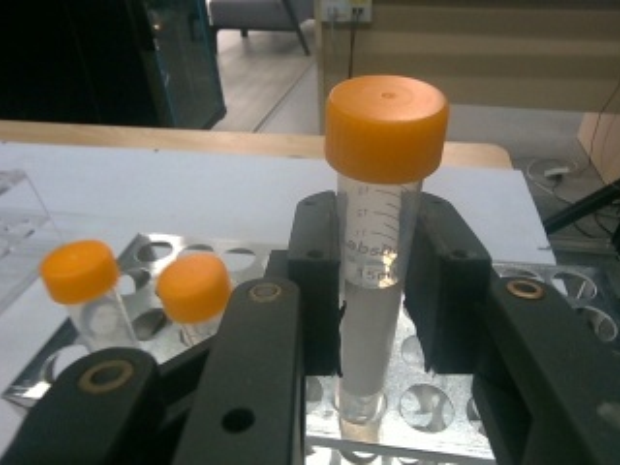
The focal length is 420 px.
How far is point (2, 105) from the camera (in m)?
1.234
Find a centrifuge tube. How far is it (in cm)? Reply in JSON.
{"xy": [388, 111], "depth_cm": 6.1}
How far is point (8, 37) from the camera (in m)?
1.170
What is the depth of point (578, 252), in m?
1.432
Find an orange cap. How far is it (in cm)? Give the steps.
Position in the image: (194, 279)
Edge pixels: (161, 299), (228, 277)
Apparent size = √((228 − 161)² + (299 − 277)²) = 71 px
Real size ≈ 1.9 cm
Distance from the camera = focal length × real size ÷ apparent size = 420 × 1.9 ÷ 71 = 11.2 cm
